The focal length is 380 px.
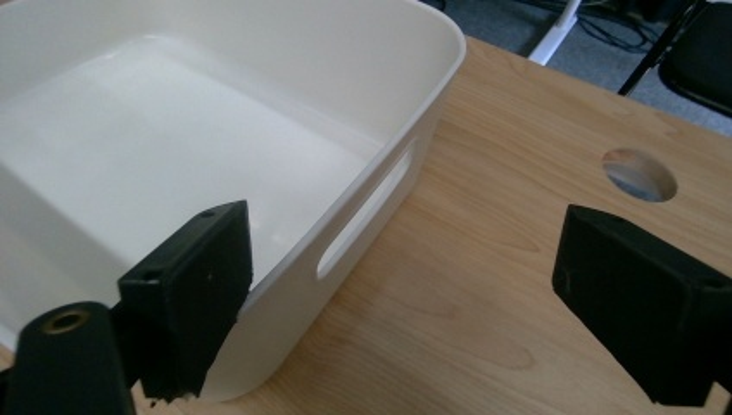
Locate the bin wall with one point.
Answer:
[292,310]

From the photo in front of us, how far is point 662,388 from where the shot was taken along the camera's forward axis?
0.067m

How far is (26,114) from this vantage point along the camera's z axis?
0.809ft

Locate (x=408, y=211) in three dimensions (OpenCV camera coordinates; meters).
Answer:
(0.026, 0.002, 0.226)

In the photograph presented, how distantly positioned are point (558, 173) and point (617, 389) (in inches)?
5.27

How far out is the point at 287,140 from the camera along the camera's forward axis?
0.826 feet

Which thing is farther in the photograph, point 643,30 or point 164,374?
point 643,30

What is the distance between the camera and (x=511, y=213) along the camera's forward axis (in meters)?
0.229

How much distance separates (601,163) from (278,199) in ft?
0.727

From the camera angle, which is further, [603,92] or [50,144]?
[603,92]

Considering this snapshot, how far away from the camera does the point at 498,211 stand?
0.752ft

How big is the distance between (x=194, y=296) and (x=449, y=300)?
0.150 meters

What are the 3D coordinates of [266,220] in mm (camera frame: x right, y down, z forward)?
(-56, 7, 216)

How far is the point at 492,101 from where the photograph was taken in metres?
0.292

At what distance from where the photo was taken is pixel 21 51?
0.806 feet

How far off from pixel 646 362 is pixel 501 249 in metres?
0.146

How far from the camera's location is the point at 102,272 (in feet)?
0.630
